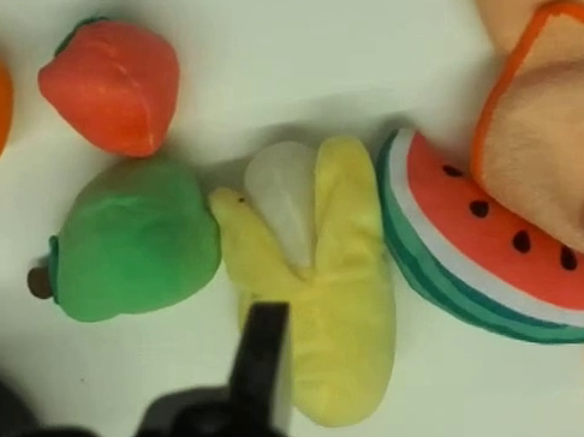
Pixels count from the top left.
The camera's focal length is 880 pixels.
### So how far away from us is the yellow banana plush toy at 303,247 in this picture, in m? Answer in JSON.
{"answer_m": 0.356}

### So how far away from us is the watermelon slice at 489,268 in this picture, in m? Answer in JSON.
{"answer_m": 0.356}

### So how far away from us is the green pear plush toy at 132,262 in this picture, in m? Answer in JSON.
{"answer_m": 0.345}

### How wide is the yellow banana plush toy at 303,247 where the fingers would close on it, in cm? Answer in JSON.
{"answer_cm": 6.3}

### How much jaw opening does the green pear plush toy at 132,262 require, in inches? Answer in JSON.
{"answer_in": 2.4}

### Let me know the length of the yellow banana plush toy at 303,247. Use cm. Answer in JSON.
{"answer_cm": 12.2}

